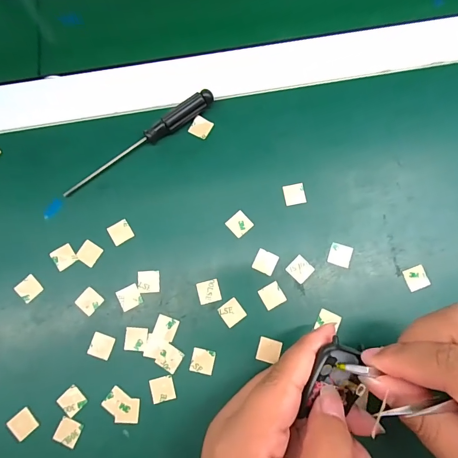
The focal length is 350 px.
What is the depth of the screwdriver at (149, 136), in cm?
26.4
